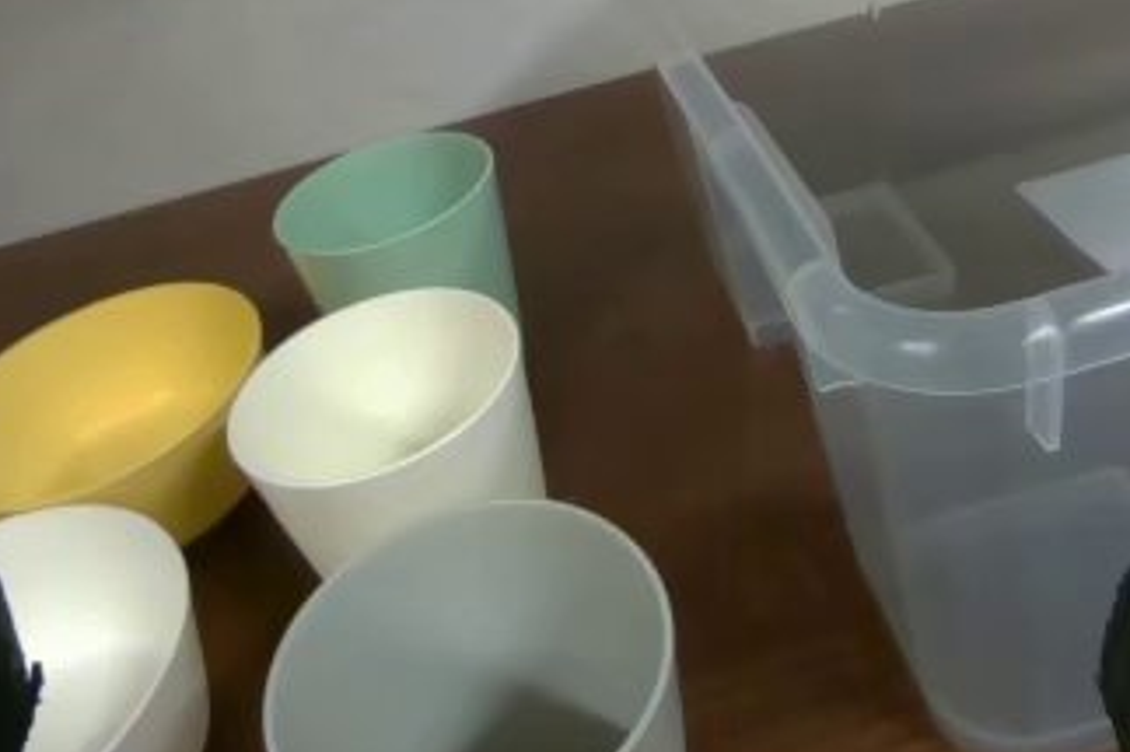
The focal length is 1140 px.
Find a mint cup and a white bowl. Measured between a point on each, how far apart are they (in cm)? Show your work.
Mint cup: at (421, 183), depth ≈ 39.8 cm
White bowl: at (89, 561), depth ≈ 32.6 cm
Difference in the image plane ≈ 14.1 cm
Depth difference = 39.8 - 32.6 = 7.2 cm
Distance = sqrt(difference in the image plane^2 + depth difference^2) = sqrt(14.1^2 + 7.2^2) = 15.8 cm
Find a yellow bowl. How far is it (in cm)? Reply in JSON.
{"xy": [78, 421], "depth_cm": 42.9}
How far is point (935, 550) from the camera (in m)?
0.20
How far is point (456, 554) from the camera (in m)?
0.24
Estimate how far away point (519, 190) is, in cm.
53.9
